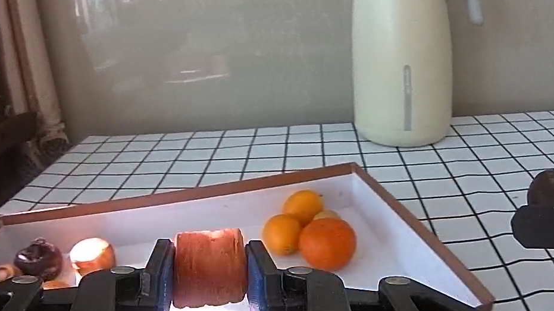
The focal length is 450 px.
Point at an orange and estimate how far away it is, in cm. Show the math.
Position in the image: (328, 242)
Edge pixels: (299, 244), (356, 244)
Apparent size = 356 − 299 = 57 px
Real size ≈ 4.2 cm
Depth = focal length × real size / apparent size = 450 × 4.2 / 57 = 33.2 cm
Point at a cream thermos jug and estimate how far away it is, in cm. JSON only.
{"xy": [400, 13], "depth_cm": 46.9}
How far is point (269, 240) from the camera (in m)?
0.347
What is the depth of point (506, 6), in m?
0.544
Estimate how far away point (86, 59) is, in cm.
72.7
